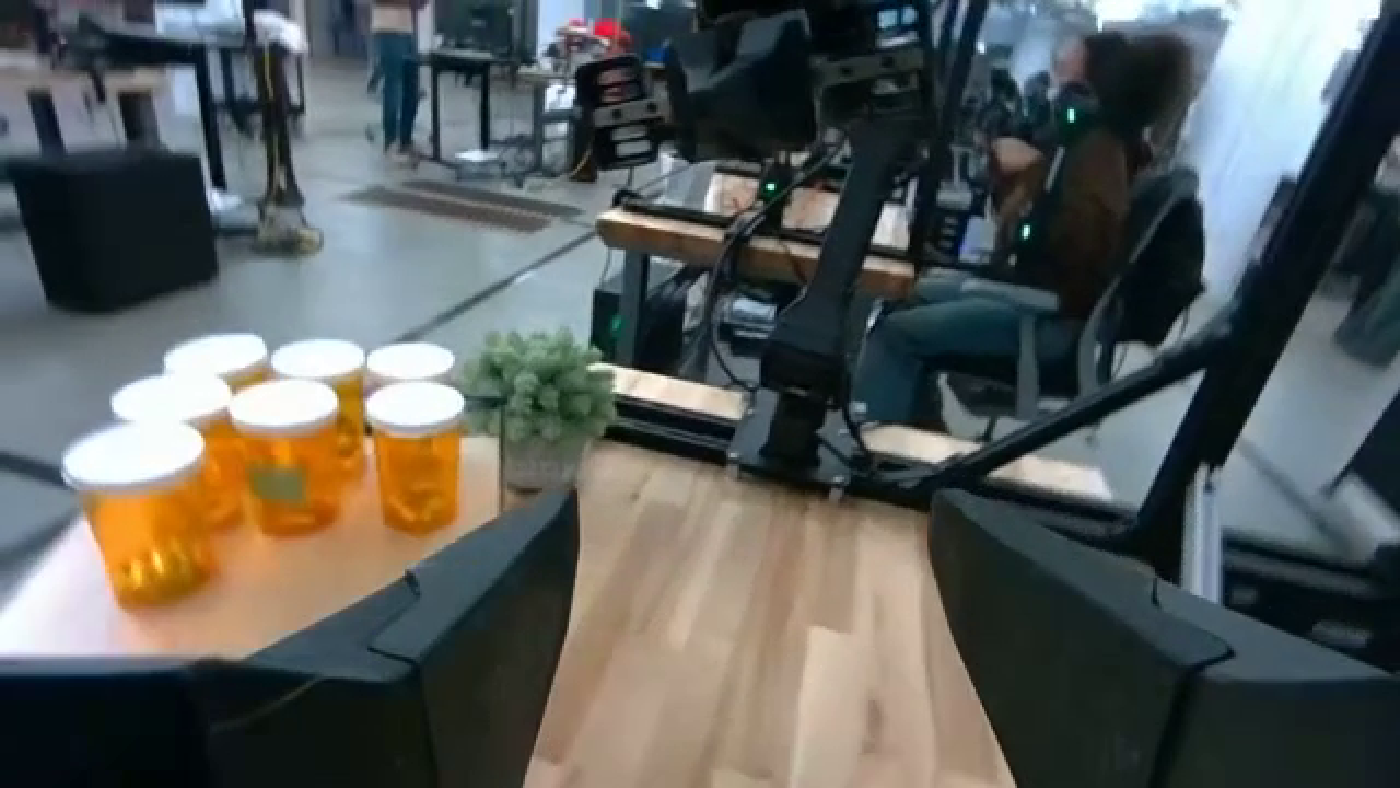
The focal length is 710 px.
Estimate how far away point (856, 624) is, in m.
0.56
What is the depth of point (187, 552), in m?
0.30
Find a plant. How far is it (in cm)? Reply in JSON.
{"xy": [532, 375], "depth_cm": 59.9}
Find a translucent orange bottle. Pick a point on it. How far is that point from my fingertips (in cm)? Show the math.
Where the fingertips would meet: at (769, 524), depth: about 11.0 cm
Translucent orange bottle: at (134, 462), depth: about 27.7 cm
Ahead = object depth - fingertip depth = 27.7 - 11.0 = 16.7 cm
Right of the fingertips: about -23.6 cm
Down from the fingertips: about 0.6 cm
Distance = sqrt(ahead^2 + right^2 + down^2) = sqrt(16.7^2 + (-23.6)^2 + 0.6^2) = 28.9 cm
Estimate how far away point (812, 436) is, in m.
0.72
